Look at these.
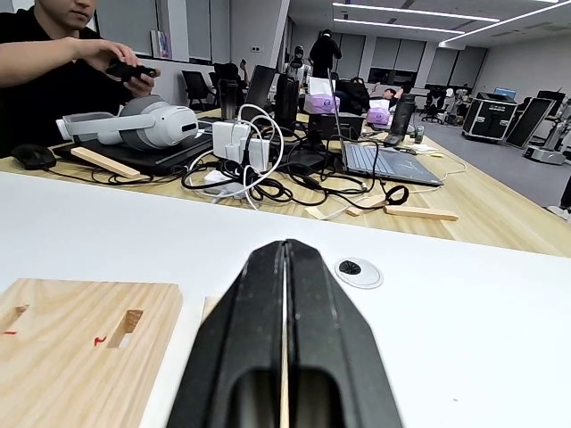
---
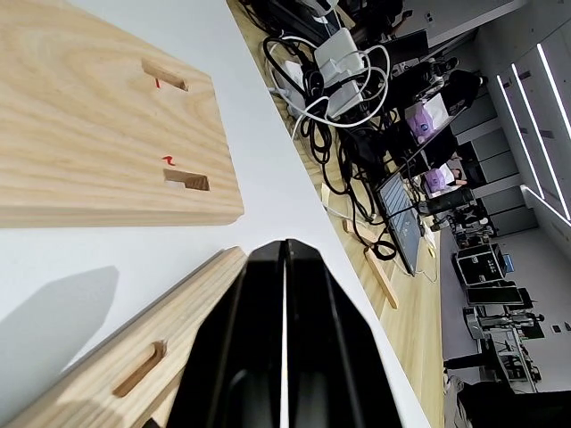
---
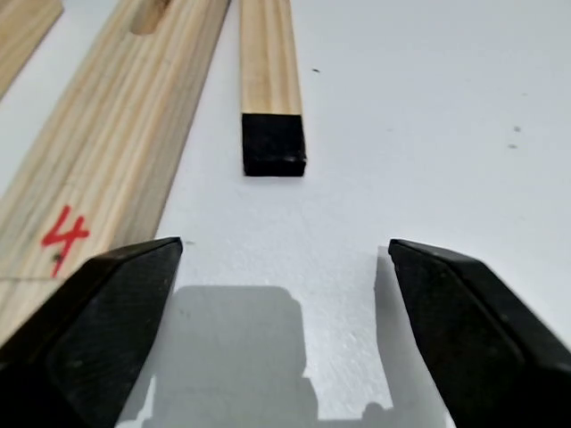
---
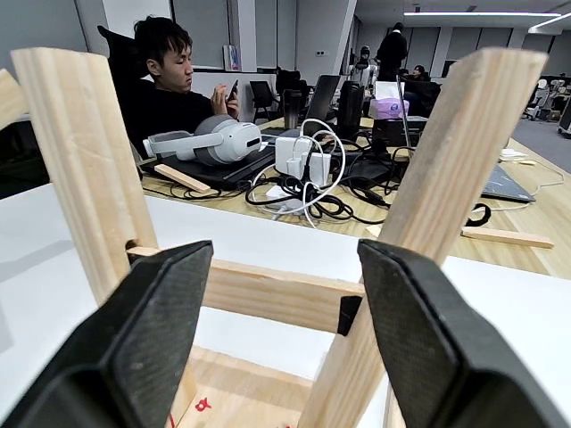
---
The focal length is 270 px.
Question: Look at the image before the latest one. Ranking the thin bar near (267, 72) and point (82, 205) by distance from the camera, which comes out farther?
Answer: The thin bar near (267, 72).

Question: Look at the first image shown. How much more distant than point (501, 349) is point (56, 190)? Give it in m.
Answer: 0.184 m.

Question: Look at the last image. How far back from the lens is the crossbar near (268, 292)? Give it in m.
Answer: 0.135 m.

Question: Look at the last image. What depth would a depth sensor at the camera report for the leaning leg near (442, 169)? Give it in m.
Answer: 0.091 m.

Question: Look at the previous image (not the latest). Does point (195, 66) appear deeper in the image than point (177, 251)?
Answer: Yes.

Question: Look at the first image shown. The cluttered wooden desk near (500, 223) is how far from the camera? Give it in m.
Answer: 0.522 m.

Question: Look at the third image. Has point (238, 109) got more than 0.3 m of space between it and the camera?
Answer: No.

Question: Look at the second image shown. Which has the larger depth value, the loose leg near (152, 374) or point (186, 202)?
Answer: Point (186, 202).

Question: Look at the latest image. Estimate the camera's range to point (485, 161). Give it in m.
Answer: 0.087 m.

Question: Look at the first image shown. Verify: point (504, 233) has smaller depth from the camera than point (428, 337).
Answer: No.

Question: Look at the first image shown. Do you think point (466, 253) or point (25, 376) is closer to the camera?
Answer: Point (25, 376).

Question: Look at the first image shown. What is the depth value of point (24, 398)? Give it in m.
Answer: 0.155 m.

